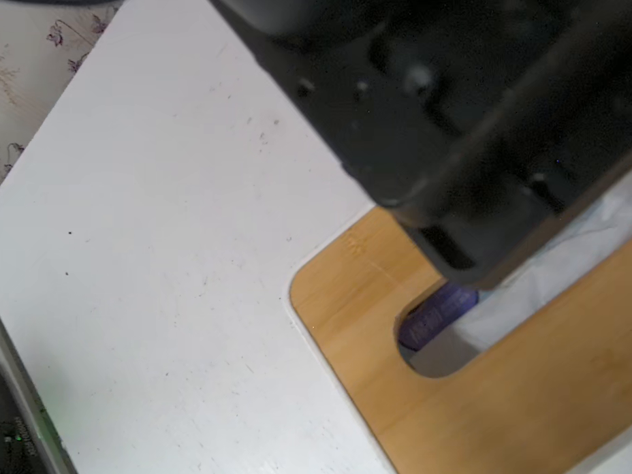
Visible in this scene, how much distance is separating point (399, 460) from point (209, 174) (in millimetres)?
289

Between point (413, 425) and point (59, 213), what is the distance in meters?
0.430

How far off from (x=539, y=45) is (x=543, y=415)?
0.118 metres

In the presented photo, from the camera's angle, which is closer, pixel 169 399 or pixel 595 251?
pixel 595 251

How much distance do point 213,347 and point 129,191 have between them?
0.593ft

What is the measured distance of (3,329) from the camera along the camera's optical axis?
0.444 metres

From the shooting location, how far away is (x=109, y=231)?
0.419 m

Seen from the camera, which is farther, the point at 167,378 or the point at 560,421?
the point at 167,378

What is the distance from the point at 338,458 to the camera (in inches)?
10.48

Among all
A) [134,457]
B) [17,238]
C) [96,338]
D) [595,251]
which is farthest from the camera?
[17,238]

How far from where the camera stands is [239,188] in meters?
0.372

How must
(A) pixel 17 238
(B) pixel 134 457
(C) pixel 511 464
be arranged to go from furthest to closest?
1. (A) pixel 17 238
2. (B) pixel 134 457
3. (C) pixel 511 464

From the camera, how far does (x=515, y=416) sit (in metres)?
0.153

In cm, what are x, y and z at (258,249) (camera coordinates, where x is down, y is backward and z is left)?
(1.0, -34.3, 4.4)

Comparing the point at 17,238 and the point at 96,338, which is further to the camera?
the point at 17,238

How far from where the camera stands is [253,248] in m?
0.345

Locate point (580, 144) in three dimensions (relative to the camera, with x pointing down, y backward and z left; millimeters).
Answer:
(-15, -90, -49)

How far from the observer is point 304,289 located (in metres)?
0.195

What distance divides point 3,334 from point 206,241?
254mm

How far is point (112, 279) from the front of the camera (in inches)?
15.59

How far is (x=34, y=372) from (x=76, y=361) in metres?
0.055

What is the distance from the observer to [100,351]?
0.374 meters

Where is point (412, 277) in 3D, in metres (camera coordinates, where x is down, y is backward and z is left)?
(0.016, -0.184, -0.038)
